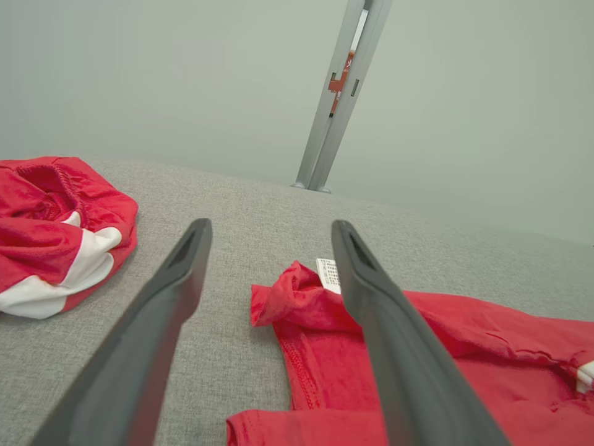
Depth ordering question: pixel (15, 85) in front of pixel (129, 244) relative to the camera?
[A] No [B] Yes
A
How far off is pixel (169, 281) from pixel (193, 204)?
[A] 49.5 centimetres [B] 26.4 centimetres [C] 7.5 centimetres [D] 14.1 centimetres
B
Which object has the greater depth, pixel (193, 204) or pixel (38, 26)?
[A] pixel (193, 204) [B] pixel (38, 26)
B
